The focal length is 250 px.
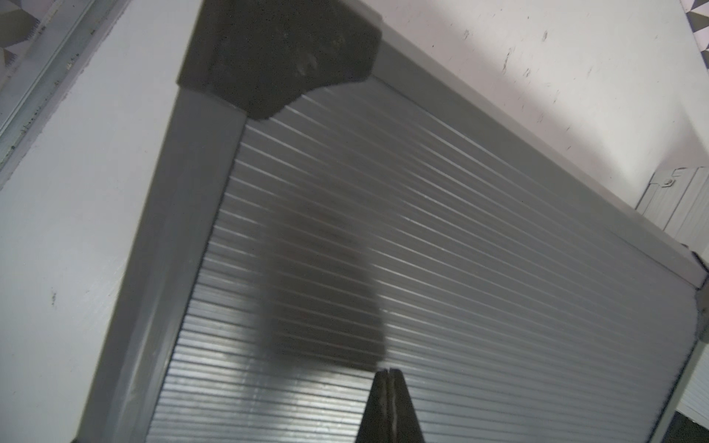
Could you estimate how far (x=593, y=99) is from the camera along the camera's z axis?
0.837ft

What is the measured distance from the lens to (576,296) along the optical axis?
139 mm

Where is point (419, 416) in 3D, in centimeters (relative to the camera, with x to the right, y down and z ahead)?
(2.7, 8.4, 11.5)

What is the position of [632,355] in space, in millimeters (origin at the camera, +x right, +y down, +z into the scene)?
(180, 81, 164)

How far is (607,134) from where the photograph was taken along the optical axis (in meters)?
0.267

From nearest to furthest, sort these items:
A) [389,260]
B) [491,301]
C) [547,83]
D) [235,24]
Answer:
[235,24], [389,260], [491,301], [547,83]

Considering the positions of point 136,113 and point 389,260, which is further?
point 136,113

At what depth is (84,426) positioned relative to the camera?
0.075 meters

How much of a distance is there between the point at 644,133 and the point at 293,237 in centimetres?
41.3

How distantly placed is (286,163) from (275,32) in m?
0.036

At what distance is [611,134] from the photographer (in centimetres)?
26.9

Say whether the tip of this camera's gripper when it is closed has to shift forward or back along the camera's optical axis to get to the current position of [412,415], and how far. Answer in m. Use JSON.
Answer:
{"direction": "back", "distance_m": 0.028}

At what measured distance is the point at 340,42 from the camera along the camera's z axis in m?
0.081

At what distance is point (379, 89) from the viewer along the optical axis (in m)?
0.089

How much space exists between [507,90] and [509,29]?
0.153 feet

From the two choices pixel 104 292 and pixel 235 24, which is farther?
pixel 104 292

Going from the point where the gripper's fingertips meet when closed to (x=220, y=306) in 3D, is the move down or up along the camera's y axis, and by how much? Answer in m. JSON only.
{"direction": "up", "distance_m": 0.025}

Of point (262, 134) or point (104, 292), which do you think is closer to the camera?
point (262, 134)

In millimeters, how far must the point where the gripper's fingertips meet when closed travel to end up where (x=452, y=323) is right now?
47

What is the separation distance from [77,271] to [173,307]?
13.9 cm

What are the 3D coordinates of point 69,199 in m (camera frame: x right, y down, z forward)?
(-0.173, -0.014, 0.147)

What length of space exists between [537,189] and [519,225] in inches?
0.72

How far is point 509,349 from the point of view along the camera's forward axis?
129mm

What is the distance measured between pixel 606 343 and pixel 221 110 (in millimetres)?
233

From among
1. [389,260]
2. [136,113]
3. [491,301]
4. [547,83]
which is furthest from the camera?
[547,83]

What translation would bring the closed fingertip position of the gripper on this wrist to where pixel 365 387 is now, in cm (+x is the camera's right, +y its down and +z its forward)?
(0.1, 1.4, 1.0)

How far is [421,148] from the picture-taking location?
0.322 feet
